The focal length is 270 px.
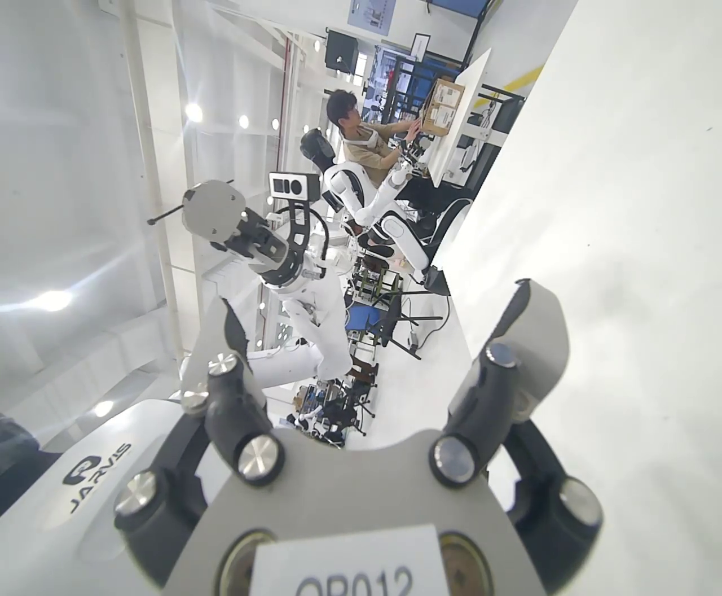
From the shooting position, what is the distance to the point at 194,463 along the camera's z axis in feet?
0.237

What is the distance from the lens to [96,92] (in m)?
2.673

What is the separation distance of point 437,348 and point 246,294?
443.6 centimetres

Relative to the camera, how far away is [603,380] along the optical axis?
180 millimetres

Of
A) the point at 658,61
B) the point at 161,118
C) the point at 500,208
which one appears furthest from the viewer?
the point at 161,118

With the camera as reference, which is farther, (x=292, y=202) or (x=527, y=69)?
(x=527, y=69)

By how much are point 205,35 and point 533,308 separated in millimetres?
5190

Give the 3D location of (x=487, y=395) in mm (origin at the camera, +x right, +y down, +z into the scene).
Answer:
(32, 29, 67)

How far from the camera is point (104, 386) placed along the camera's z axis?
3842 millimetres

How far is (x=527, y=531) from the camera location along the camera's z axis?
0.064m

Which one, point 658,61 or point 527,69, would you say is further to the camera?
point 527,69

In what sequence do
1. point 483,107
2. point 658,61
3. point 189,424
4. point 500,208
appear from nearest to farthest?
point 189,424 → point 658,61 → point 500,208 → point 483,107

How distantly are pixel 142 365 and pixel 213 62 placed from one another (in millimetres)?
4965

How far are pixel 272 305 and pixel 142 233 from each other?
2.868 m

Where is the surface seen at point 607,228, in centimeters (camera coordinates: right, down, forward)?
(20.5, -4.7, 21.6)

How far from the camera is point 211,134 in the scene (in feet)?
12.882

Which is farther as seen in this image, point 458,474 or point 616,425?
point 616,425

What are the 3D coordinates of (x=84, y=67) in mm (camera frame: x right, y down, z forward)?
(-2885, -2208, 2519)

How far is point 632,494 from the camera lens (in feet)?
0.474

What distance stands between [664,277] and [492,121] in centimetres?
261.0

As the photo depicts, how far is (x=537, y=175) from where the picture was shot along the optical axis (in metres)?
0.341

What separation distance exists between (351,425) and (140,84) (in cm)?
536.0

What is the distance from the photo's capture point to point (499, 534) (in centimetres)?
4.8
